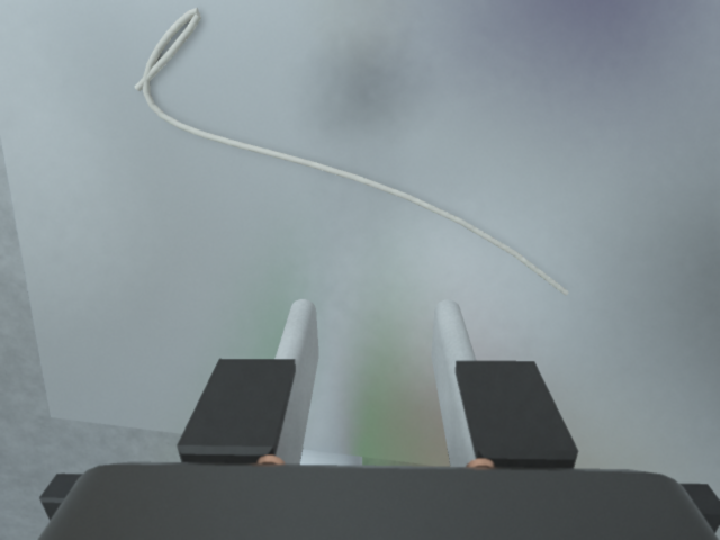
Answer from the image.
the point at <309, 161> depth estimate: 32.9 centimetres
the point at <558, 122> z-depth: 31.9 centimetres
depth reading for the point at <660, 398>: 43.7 centimetres
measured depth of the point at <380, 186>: 33.6 centimetres
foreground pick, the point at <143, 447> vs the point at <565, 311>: the point at <565, 311>
